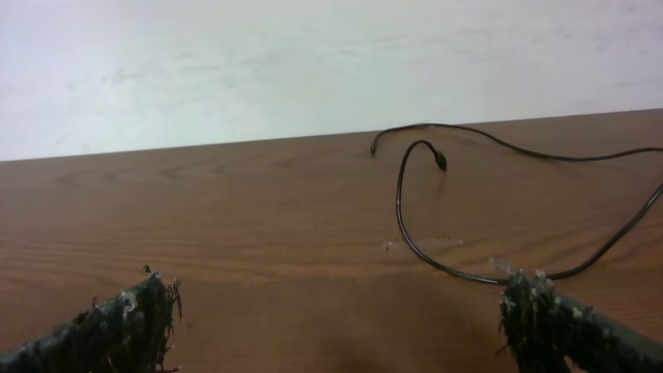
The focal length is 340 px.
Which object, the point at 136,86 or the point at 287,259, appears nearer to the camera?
the point at 287,259

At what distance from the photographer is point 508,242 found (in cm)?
33.9

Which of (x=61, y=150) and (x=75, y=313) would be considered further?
(x=61, y=150)

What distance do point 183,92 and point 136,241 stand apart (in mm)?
302

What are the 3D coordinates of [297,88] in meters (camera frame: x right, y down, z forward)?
(-0.053, -0.166, 0.582)

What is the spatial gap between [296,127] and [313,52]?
13.6 cm

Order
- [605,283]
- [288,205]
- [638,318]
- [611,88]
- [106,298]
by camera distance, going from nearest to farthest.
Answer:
[638,318]
[605,283]
[106,298]
[288,205]
[611,88]

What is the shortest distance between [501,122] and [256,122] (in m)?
0.436

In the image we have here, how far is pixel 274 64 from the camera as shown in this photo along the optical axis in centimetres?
56.5

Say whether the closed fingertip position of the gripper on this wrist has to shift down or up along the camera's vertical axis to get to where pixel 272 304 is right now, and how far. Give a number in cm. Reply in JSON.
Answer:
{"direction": "down", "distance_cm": 7.4}

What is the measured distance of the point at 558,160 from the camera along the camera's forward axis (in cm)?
46.1

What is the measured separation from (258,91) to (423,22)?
0.959ft

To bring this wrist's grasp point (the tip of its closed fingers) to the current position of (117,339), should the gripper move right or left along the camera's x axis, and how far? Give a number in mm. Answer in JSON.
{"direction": "left", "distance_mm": 47}

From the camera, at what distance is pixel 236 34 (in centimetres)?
54.4

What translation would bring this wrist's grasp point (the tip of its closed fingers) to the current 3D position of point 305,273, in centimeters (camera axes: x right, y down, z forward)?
(-2.3, 5.3, 24.0)

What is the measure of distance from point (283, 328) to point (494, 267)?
201 mm

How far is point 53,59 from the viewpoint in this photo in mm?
583

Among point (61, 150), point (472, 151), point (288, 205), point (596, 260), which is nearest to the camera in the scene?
point (596, 260)

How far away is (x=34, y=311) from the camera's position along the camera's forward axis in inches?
12.96

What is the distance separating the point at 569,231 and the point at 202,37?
57.8 cm

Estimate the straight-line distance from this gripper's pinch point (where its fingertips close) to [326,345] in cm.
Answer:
19.4

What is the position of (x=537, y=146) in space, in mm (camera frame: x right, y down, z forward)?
(312, -57, 499)

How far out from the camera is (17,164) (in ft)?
2.205

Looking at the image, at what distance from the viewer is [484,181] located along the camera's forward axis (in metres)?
0.438

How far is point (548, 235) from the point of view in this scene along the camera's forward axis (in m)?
0.342

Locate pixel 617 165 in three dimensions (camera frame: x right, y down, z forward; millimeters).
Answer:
(380, -25, 436)

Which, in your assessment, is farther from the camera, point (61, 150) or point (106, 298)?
point (61, 150)
